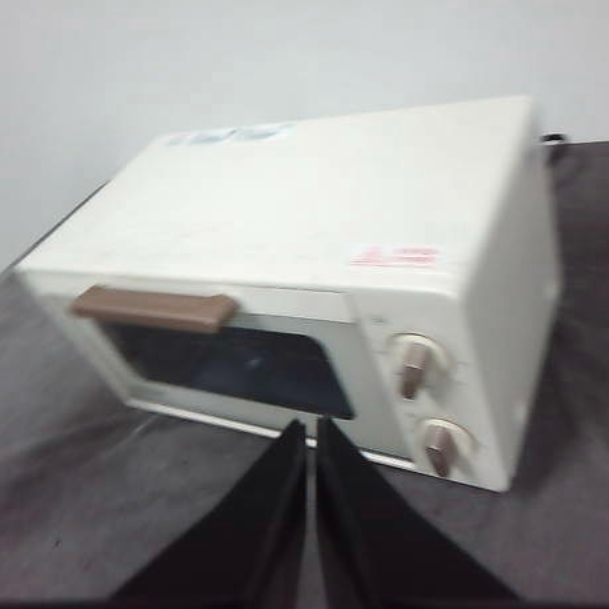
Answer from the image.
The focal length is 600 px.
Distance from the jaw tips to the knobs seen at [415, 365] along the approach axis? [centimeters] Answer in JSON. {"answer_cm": 17.7}
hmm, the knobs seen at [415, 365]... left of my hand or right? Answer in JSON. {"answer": "right"}
